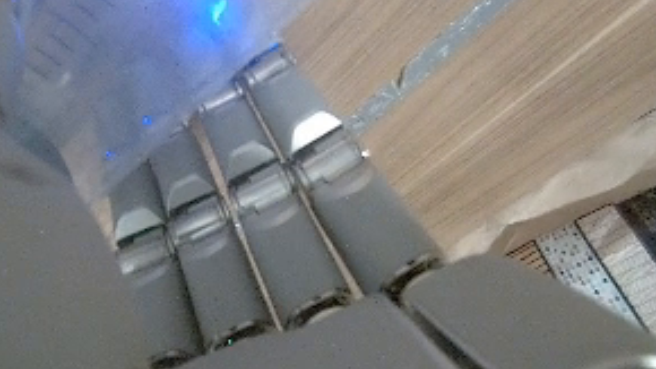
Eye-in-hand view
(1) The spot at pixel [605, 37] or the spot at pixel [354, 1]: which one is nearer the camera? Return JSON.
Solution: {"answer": "spot at pixel [354, 1]"}
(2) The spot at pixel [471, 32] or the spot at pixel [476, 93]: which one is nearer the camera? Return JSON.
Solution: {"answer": "spot at pixel [471, 32]"}
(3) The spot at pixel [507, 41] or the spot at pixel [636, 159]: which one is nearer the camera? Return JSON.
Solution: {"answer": "spot at pixel [507, 41]"}
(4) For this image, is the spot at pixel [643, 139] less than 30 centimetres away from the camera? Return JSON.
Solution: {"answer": false}
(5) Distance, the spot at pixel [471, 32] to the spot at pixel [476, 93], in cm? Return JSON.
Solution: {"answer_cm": 5.1}
